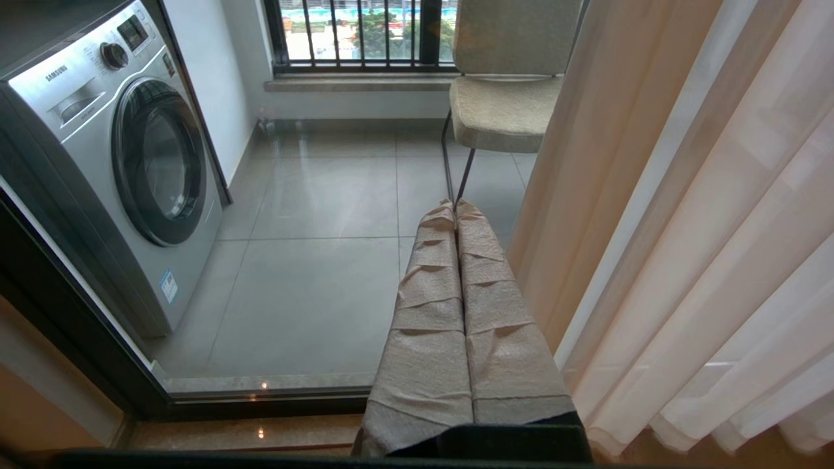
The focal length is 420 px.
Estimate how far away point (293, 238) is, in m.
1.586
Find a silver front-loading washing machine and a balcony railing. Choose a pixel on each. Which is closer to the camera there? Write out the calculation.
Silver front-loading washing machine: pixel (100, 90), depth ≈ 92.5 cm
Balcony railing: pixel (343, 36), depth ≈ 187.7 cm
Compare the depths: 92.5 < 187.7
Closer: silver front-loading washing machine
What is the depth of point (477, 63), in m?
1.696
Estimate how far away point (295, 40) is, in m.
1.881
